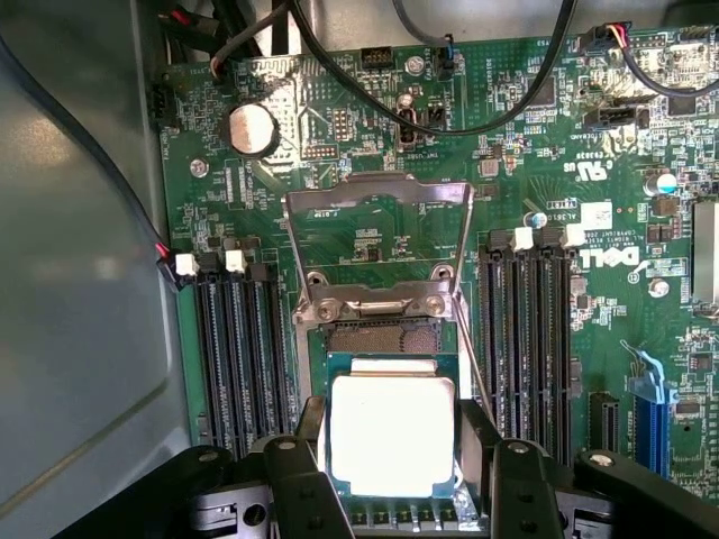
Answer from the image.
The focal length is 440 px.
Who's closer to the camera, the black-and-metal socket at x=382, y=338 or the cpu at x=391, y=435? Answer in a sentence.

The cpu is nearer the lens.

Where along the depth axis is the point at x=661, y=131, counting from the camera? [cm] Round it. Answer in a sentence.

That's 18 cm.

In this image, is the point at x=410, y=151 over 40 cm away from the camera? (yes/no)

no

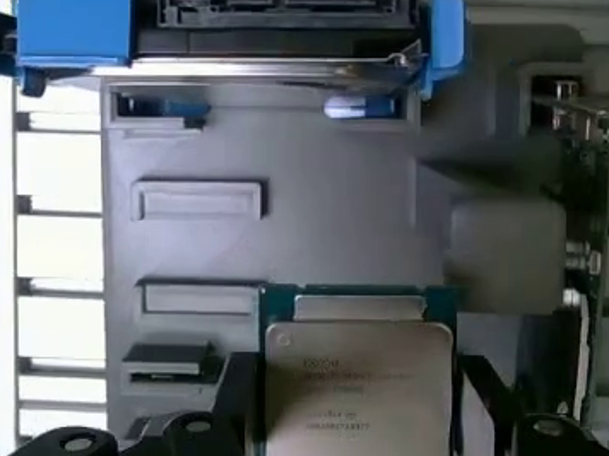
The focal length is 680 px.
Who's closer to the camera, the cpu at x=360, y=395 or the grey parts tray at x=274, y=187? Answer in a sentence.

The cpu is nearer the lens.

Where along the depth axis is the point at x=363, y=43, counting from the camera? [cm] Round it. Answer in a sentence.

That's 15 cm.

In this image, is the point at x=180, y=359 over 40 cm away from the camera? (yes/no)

no

